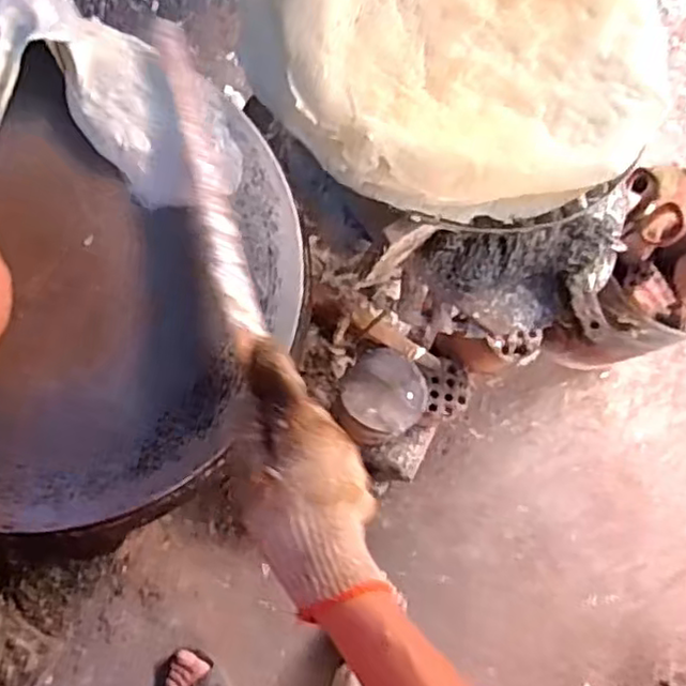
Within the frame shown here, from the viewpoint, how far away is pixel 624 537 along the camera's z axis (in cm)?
142.7

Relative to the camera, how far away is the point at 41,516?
43.8cm

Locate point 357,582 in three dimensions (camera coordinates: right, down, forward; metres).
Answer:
(0.005, 0.129, 0.388)

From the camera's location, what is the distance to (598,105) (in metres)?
0.675

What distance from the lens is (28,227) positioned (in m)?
0.464

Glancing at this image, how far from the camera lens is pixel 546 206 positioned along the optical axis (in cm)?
65.9

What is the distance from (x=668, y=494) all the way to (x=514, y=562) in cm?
33.9

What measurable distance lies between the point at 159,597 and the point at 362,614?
0.950 m

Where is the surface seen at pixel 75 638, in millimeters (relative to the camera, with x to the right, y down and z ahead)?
(-460, 502, 1161)

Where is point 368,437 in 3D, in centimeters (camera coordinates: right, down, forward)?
(3.1, 14.6, 111.3)

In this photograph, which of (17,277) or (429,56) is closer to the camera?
(17,277)

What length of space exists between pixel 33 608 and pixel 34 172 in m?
0.893

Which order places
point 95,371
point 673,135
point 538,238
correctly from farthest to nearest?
point 673,135, point 538,238, point 95,371

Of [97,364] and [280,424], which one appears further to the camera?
[97,364]

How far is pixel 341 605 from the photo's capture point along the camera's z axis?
0.382 metres

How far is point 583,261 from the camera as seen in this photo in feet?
2.587

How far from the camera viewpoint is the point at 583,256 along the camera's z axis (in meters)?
0.786

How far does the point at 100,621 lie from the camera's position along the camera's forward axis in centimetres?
118.4

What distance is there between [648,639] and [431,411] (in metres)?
0.680

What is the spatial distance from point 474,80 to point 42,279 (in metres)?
0.426

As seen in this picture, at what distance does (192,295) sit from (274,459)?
0.147m

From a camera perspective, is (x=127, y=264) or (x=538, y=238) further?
(x=538, y=238)

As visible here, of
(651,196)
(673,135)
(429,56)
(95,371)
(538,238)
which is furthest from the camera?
(673,135)
